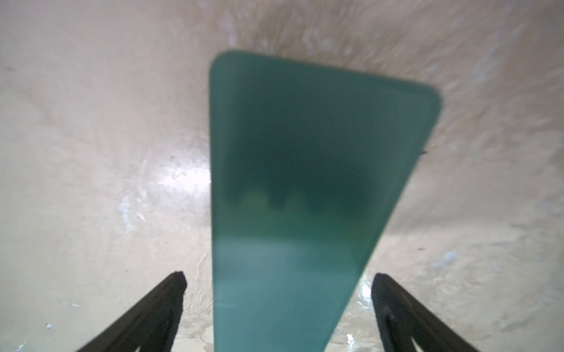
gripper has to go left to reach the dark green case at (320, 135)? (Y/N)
N
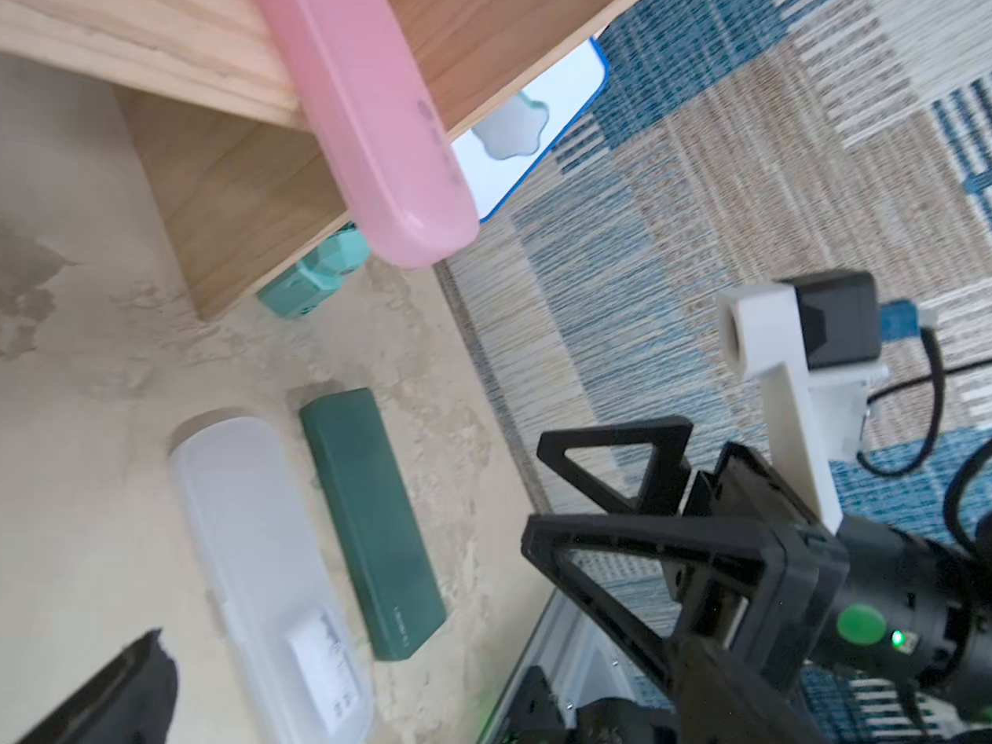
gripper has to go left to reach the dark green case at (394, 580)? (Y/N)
Y
